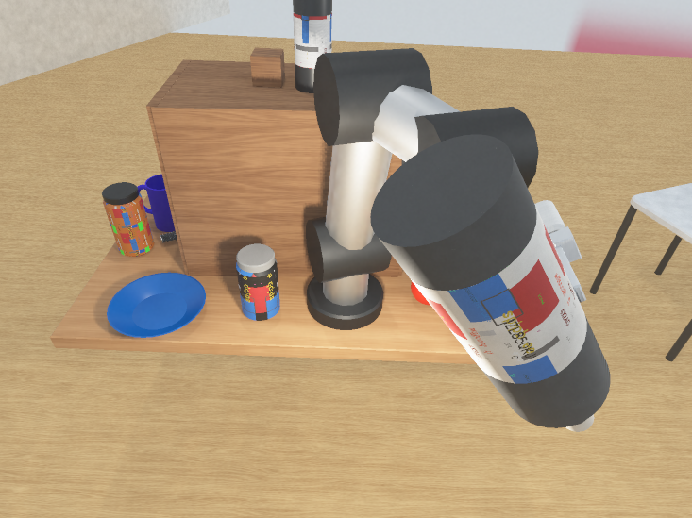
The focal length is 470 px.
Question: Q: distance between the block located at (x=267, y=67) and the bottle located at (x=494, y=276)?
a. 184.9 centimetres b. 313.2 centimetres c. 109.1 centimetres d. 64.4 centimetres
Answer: d.

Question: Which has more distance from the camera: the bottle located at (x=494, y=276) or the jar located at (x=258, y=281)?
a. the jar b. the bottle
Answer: a.

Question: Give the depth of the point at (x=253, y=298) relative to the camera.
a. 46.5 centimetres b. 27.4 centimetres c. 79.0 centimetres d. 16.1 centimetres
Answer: c.

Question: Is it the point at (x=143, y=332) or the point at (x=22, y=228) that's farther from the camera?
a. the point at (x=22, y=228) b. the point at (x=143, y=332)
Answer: a.

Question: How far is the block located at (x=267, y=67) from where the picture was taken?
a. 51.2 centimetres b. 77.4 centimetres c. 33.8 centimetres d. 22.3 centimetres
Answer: b.

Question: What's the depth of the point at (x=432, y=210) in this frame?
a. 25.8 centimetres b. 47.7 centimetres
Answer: a.

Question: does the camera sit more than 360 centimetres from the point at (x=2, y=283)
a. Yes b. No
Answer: b.

